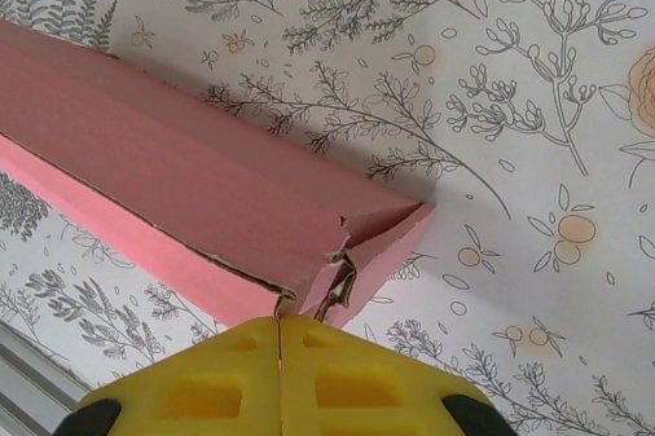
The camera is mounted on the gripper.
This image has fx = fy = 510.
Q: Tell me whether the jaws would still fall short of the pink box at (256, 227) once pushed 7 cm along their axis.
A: nope
